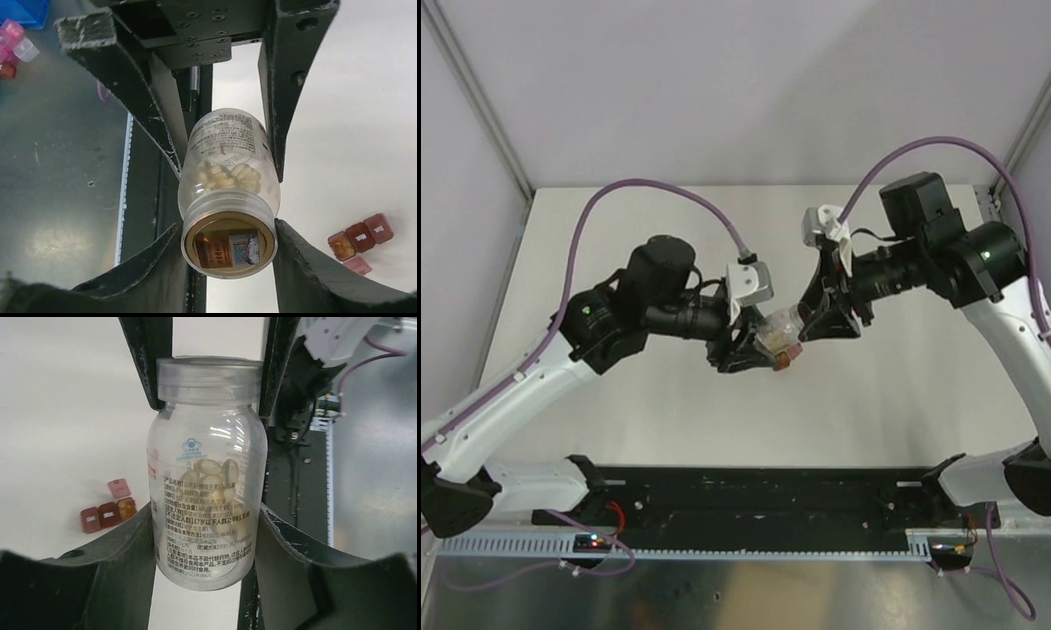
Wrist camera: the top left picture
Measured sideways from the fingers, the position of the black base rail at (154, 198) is 13 centimeters to the left.
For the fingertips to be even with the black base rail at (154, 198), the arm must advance 24 centimeters.
